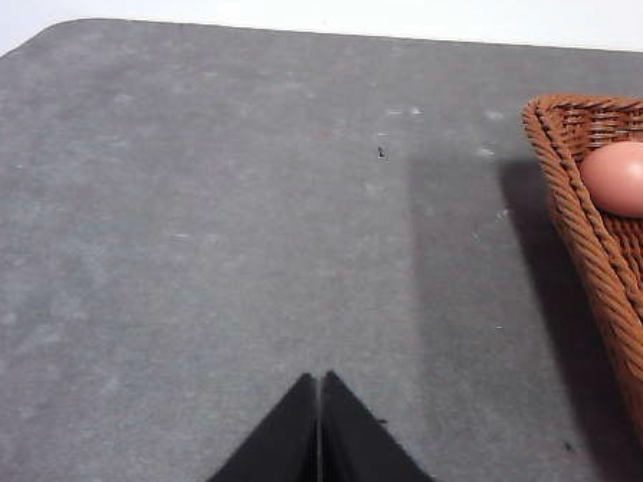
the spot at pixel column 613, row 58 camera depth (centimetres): 68.3
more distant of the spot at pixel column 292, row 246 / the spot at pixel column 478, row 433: spot at pixel column 292, row 246
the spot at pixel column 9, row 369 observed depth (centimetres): 27.9
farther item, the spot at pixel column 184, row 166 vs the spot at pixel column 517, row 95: spot at pixel column 517, row 95
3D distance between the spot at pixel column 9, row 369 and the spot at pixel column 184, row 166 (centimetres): 19.6
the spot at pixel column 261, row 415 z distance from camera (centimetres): 26.5
